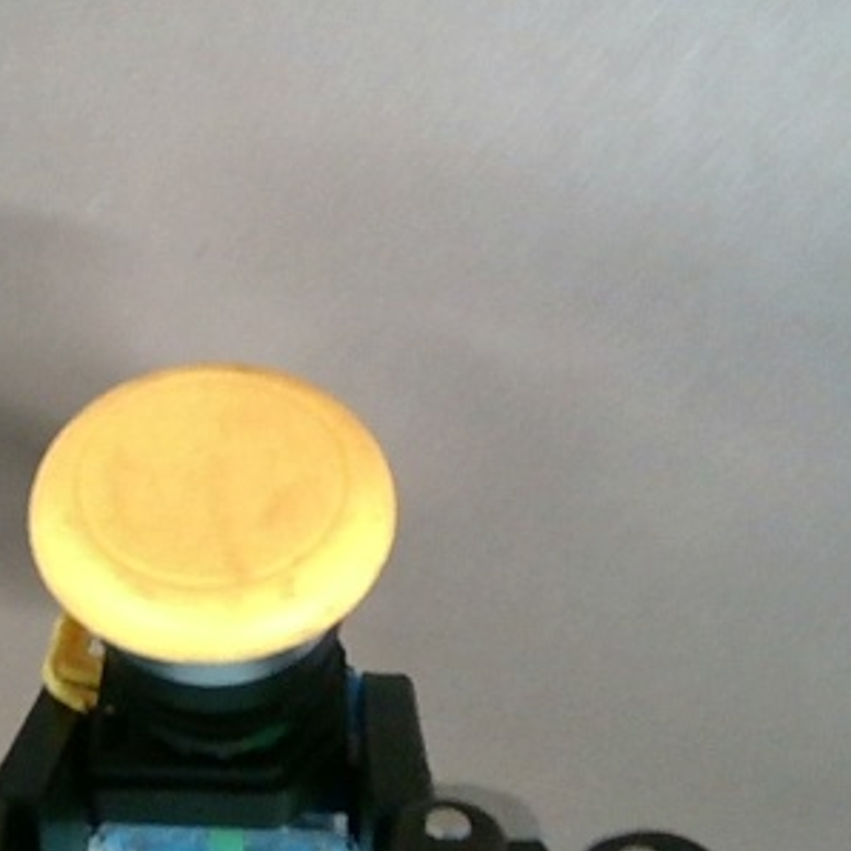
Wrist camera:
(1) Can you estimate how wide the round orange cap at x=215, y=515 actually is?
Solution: 4 cm
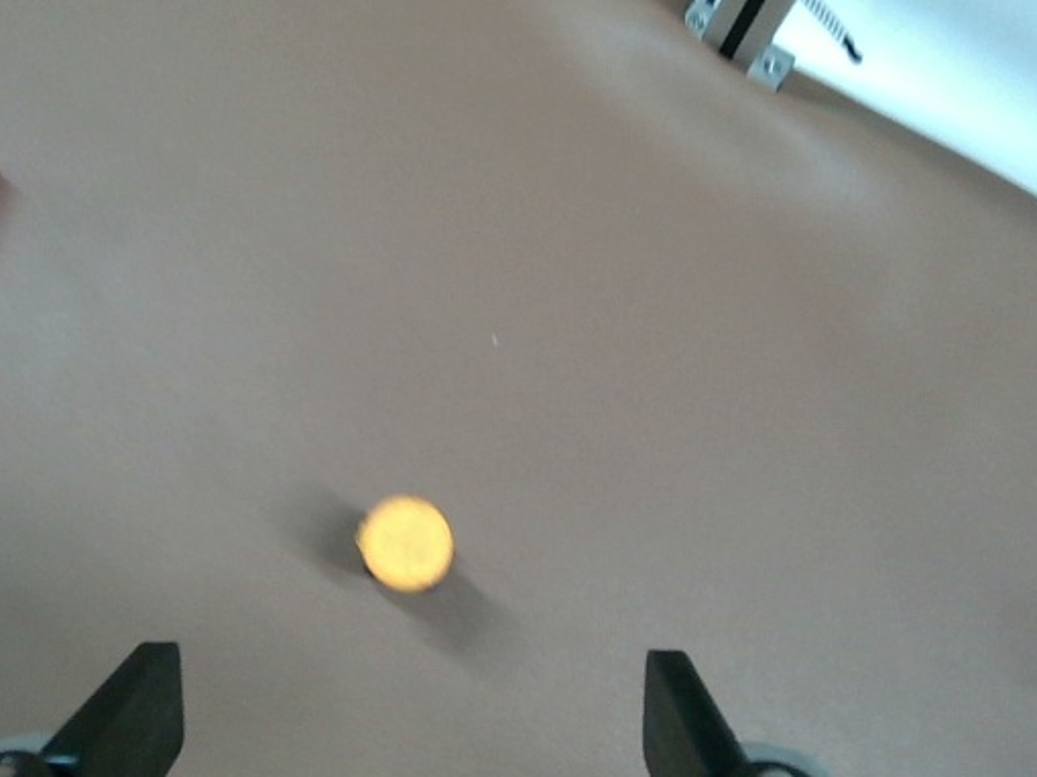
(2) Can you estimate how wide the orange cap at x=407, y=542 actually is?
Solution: 4 cm
